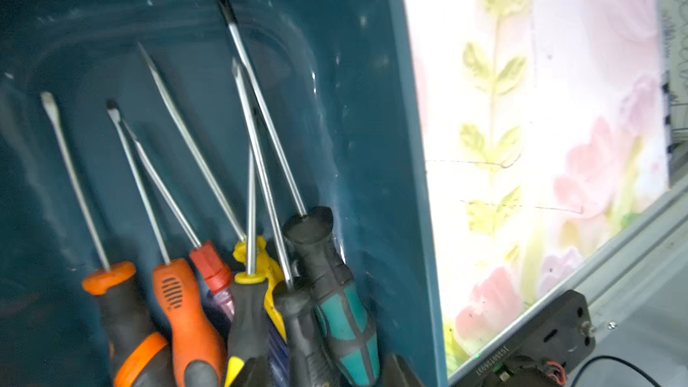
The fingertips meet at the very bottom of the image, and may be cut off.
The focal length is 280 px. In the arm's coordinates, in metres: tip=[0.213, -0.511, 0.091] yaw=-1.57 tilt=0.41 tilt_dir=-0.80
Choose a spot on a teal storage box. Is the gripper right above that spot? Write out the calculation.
Teal storage box: at (32, 35)
Where the gripper would land: (299, 310)
Error right in the image ≈ -0.098 m
Error up in the image ≈ 0.112 m
Image right, in the arm's axes = (cos(yaw), sin(yaw)) = (cos(-1.57), sin(-1.57)) = (0.001, -1.000)
Image up, in the arm's axes = (-sin(yaw), cos(yaw)) = (1.000, 0.001)
Move = error right × image right + error up × image up = -0.098 × (0.001, -1.000) + 0.112 × (1.000, 0.001) = (0.112, 0.098) m
New position = tip + move = (0.213, -0.511) + (0.112, 0.098) = (0.325, -0.413) m
Distance to move = √(0.112² + 0.098²) = 0.149 m
Lined up (within 0.02 m)? 0.149 ≥ 0.02, so no
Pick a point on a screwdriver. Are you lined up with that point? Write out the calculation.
Screwdriver: at (142, 377)
Where the gripper would land: (299, 310)
Error right in the image ≈ -0.073 m
Error up in the image ≈ -0.026 m
Image right, in the arm's axes = (cos(yaw), sin(yaw)) = (cos(-1.57), sin(-1.57)) = (0.001, -1.000)
Image up, in the arm's axes = (-sin(yaw), cos(yaw)) = (1.000, 0.001)
Move = error right × image right + error up × image up = -0.073 × (0.001, -1.000) + (-0.026) × (1.000, 0.001) = (-0.026, 0.073) m
New position = tip + move = (0.213, -0.511) + (-0.026, 0.073) = (0.187, -0.438) m
Distance to move = √((-0.026)² + 0.073²) = 0.077 m
Lined up (within 0.02 m)? 0.077 ≥ 0.02, so no
